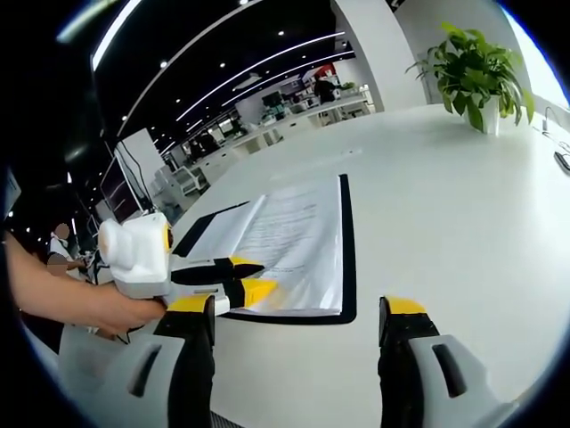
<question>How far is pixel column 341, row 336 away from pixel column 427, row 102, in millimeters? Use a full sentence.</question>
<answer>Between pixel column 341, row 336 and pixel column 427, row 102, the distance is 3183 millimeters.</answer>
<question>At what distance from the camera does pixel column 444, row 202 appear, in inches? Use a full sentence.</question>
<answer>The camera is separated from pixel column 444, row 202 by 8.3 inches.</answer>
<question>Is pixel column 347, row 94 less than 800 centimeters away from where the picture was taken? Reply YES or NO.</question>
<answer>YES</answer>
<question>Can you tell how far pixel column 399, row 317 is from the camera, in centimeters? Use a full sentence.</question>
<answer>The distance between the lens and pixel column 399, row 317 is 10.2 centimeters.</answer>
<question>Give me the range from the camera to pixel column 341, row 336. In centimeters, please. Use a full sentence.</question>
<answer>Seen from the camera, pixel column 341, row 336 lies at a depth of 14.8 centimeters.</answer>
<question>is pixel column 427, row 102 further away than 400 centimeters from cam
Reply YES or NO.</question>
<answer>NO</answer>
